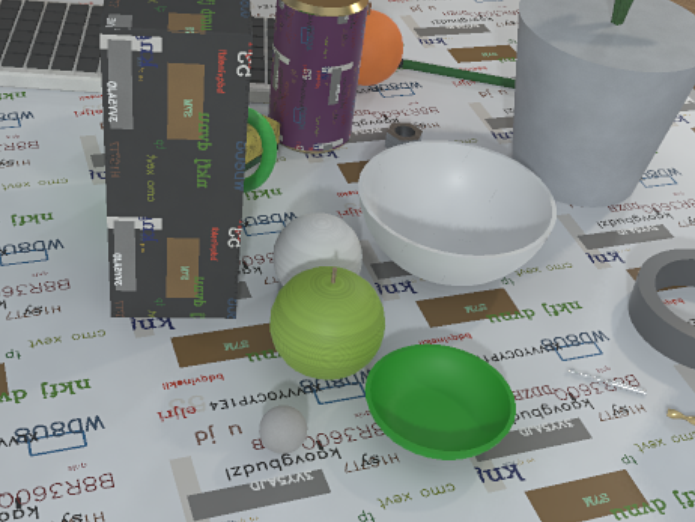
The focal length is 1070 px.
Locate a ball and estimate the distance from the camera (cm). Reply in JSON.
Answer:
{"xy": [283, 429], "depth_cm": 57.3}

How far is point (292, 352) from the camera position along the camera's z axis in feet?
1.992

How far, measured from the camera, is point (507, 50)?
3.266 feet

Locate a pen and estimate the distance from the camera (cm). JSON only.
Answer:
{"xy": [458, 72], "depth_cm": 93.7}

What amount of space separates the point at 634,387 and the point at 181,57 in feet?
1.100

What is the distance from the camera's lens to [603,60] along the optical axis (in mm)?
719

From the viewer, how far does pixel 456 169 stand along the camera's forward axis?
0.768 m

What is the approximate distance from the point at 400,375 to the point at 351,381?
0.030 meters

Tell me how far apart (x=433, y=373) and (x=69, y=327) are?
22.1 cm

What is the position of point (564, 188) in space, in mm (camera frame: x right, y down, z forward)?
(162, -54, 800)

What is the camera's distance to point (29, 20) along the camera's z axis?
905 mm

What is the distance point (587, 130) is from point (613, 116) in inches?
0.84

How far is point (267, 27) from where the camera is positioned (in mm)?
947

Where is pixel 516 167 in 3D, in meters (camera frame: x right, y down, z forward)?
(0.118, -0.065, 0.749)

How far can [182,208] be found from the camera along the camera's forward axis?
2.006ft

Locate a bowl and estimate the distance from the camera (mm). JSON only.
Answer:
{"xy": [455, 211], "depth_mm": 769}

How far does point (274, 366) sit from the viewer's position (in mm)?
641
